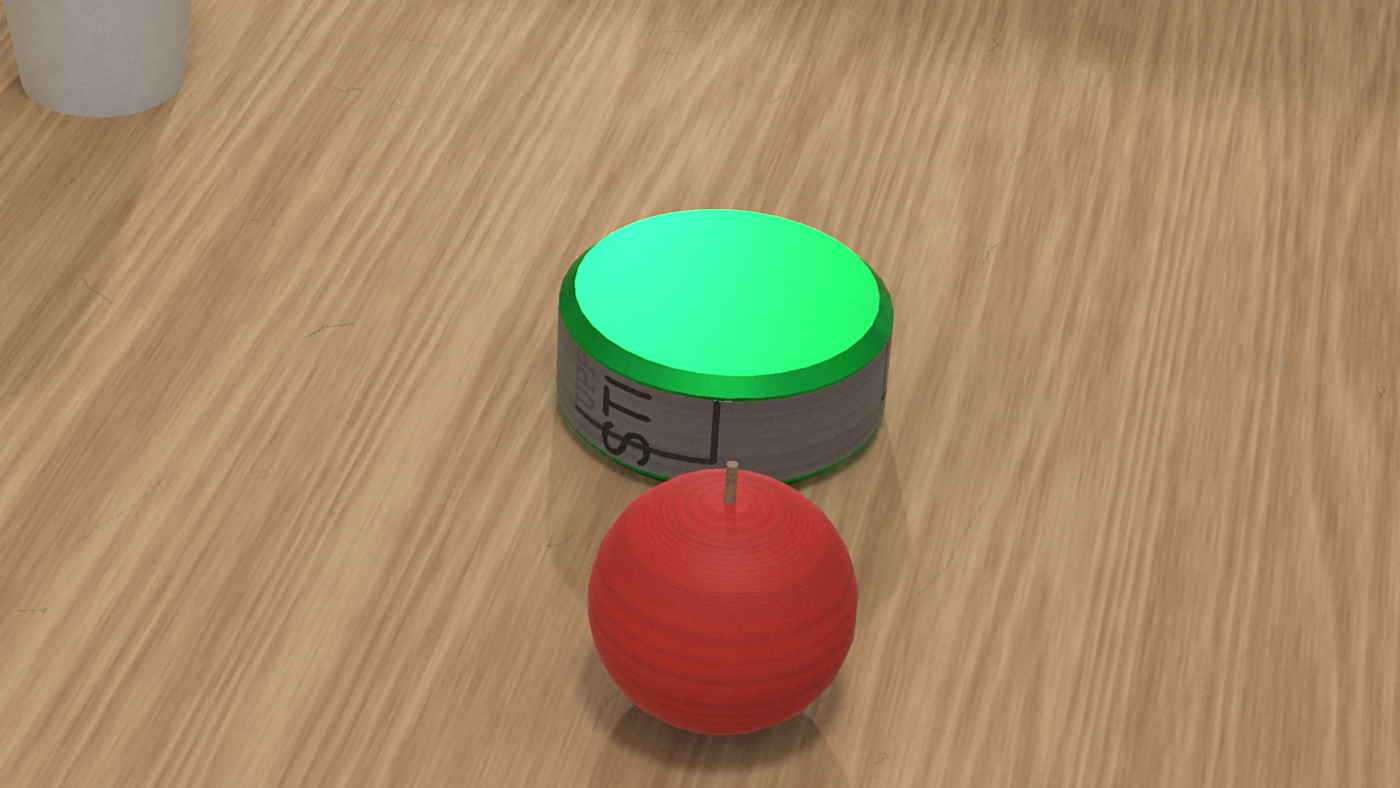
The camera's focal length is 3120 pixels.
Estimate the camera's range to the surface at (633, 490). Answer: 776 mm
What is the depth value of the can at (723, 346)? Answer: 767 mm
For this image, determine the depth of the surface at (70, 252). Answer: 852 mm
